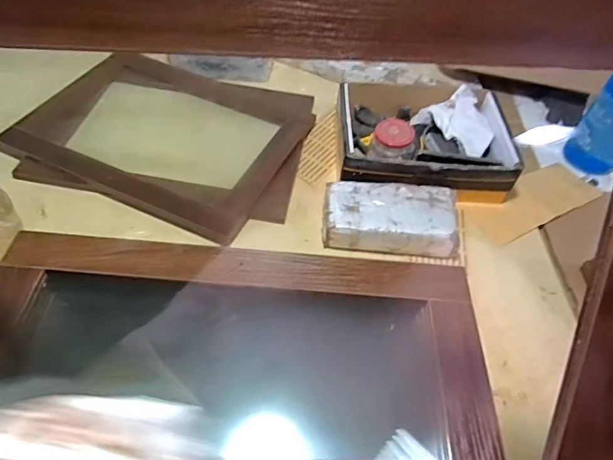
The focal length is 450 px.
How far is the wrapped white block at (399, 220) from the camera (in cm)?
72.9
